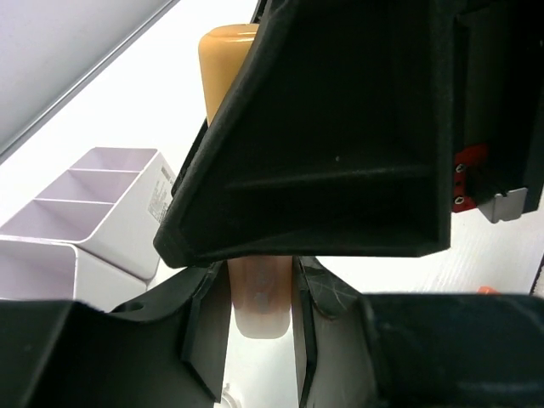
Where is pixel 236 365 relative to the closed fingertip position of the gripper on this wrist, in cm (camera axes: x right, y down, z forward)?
(-3.3, 14.7, 19.3)

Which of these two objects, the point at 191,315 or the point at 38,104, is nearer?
the point at 191,315

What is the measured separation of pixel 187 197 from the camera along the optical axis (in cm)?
8.4

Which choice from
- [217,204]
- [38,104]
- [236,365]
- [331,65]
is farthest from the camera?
[38,104]

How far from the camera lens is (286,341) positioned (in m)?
0.35

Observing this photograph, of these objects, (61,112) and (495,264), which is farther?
(61,112)

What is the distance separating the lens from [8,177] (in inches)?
19.34

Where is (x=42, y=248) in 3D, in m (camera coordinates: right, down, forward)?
(-0.201, 0.035, 0.285)

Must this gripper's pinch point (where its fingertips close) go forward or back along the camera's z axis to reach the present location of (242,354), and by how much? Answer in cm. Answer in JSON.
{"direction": "forward", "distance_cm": 19.8}

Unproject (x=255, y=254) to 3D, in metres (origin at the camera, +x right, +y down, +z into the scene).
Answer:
(-0.005, 0.013, 0.094)

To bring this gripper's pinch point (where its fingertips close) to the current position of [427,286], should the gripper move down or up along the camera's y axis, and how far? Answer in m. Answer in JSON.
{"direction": "down", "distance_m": 0.067}

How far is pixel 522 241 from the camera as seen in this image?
36.3 cm

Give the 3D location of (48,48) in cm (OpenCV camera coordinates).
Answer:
(-37.9, -26.8, 55.2)

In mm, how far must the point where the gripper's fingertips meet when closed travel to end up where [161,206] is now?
286

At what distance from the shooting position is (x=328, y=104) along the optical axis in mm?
69

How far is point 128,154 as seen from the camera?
403mm

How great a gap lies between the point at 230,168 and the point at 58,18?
65.6cm

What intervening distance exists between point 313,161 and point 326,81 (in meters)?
0.02

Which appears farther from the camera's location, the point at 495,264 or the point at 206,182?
the point at 495,264

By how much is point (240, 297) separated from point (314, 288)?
5.0cm

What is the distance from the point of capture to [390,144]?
74mm

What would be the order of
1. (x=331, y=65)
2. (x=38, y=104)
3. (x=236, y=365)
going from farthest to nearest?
(x=38, y=104) > (x=236, y=365) > (x=331, y=65)

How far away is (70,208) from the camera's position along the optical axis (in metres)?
0.33

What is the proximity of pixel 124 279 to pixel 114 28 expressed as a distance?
525mm

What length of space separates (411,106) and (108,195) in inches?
16.09

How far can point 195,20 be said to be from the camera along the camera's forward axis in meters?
0.60

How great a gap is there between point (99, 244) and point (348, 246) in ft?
0.89
